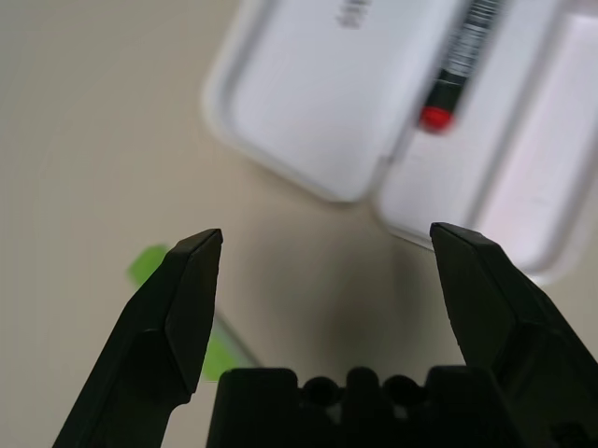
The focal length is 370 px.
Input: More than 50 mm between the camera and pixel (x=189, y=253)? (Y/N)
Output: Y
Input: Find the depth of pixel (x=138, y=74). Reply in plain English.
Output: Around 252 mm.
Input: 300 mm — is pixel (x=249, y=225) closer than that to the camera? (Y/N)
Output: Y
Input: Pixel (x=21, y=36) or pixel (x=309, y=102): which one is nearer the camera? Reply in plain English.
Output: pixel (x=309, y=102)
